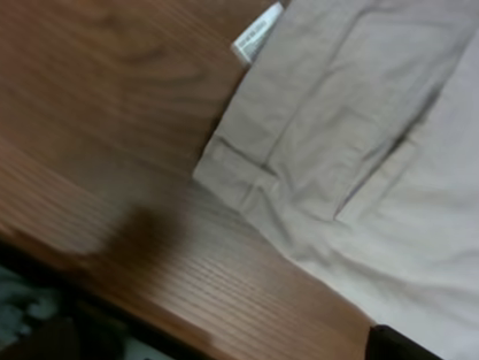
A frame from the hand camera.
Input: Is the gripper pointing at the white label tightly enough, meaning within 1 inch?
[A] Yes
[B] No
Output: B
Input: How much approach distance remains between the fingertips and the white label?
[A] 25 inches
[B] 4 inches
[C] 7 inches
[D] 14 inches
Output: C
